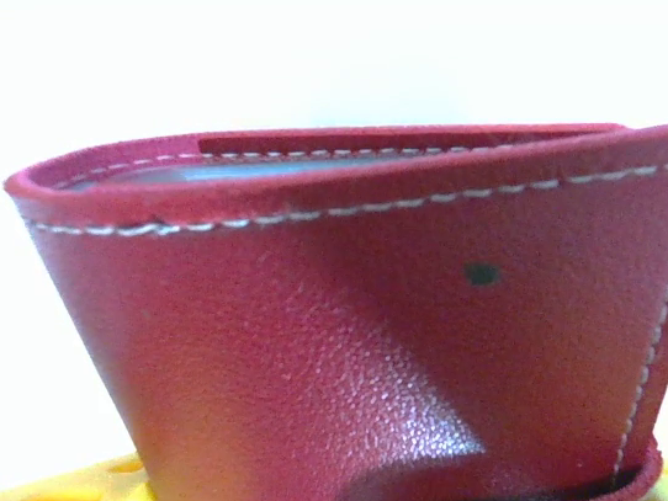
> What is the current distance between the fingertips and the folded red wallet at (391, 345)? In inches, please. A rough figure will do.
My estimate: 2 in.
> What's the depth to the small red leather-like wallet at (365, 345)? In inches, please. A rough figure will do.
Somewhere near 2 in.
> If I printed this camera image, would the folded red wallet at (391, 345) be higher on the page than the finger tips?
Yes.
